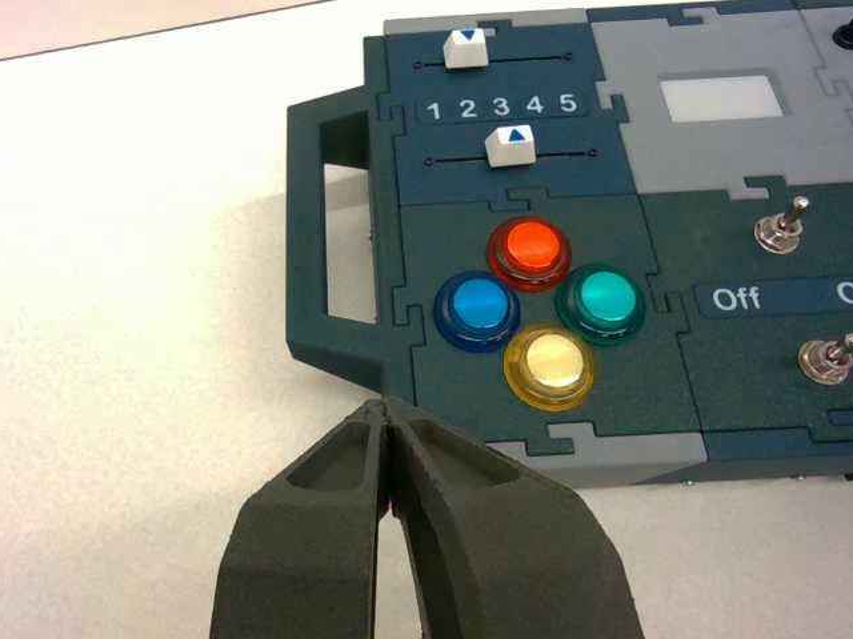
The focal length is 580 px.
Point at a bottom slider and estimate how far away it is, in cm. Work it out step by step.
Position in the image: (511, 145)
Edge pixels: (486, 148), (535, 144)
Span in the image = √((535 − 486)² + (148 − 144)²) = 49 px
Physical span ≈ 2.0 cm
Distance = focal length × physical span / span in the image = 580 × 2.0 / 49 = 23.7 cm
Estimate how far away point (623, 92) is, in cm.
26.0
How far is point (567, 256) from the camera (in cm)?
22.5
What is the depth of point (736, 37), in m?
0.270
